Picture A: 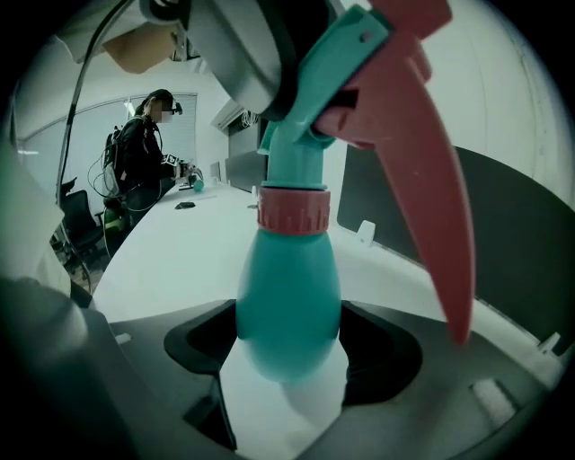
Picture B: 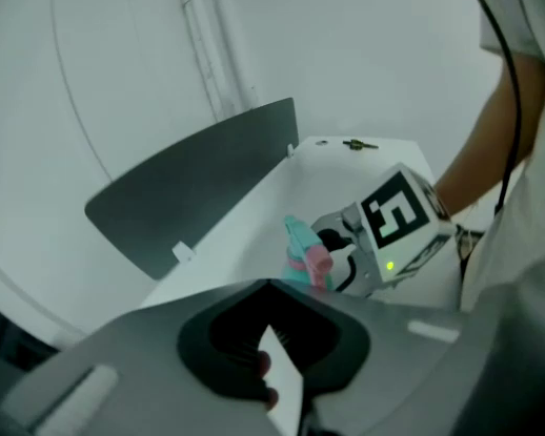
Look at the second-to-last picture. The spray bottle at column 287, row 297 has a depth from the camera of 67 millimeters.
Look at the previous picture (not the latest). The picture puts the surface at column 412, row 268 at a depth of 217 millimeters.
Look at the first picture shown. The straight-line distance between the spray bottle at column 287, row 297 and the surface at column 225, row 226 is 352 millimeters.
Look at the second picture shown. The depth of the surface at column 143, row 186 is 239 millimeters.
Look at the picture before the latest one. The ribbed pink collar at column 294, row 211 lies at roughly 65 millimeters from the camera.
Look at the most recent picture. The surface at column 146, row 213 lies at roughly 257 millimeters from the camera.
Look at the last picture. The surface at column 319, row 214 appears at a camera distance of 389 millimeters.
